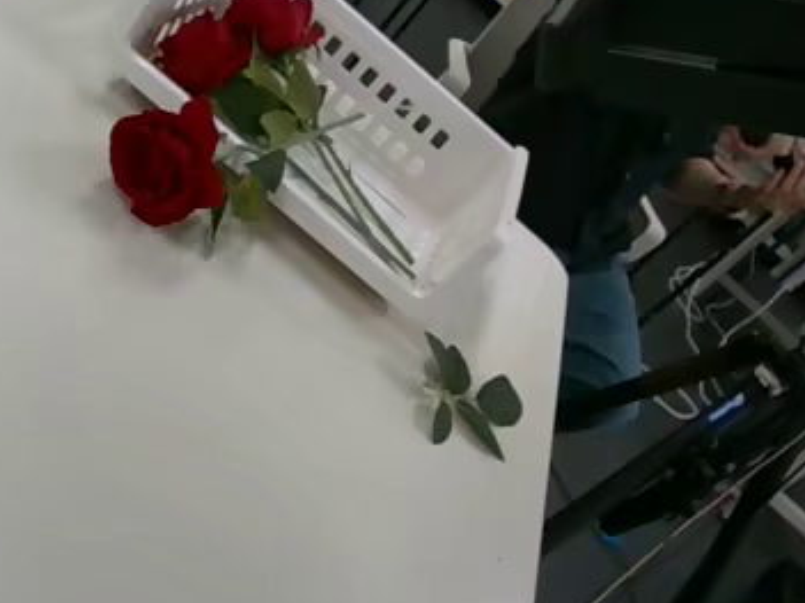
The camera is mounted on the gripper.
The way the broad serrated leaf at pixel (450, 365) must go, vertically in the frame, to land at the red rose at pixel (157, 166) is up.
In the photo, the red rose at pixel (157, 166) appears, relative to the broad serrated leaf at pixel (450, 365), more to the left.
